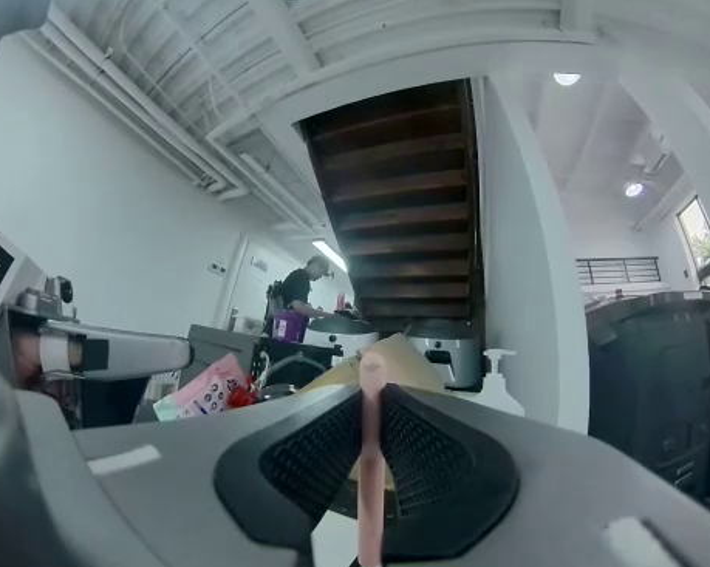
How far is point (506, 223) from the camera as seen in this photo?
3.660 feet

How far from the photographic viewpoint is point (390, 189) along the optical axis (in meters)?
1.778

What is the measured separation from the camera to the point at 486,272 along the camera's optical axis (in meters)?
2.043

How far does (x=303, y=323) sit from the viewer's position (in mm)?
1385

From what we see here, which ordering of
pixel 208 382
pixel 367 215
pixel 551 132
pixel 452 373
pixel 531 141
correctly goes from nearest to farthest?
1. pixel 208 382
2. pixel 531 141
3. pixel 452 373
4. pixel 367 215
5. pixel 551 132

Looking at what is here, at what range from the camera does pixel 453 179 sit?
156.9 centimetres

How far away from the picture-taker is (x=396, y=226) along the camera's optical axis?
196.6cm

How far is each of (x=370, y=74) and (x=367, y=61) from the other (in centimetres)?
9.1

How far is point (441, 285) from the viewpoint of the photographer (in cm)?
222.5

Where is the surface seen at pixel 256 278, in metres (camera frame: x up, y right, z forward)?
(0.056, -1.292, 2.956)

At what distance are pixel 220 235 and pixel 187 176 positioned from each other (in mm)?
739

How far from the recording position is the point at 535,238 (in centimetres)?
67.5

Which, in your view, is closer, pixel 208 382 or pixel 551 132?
pixel 208 382

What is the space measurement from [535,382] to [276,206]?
9.271 feet

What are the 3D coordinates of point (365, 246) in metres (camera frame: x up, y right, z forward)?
(0.359, 0.103, 2.231)

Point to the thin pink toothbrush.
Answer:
[368, 490]

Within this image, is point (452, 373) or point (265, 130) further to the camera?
point (265, 130)

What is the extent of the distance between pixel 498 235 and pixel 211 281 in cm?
278.3
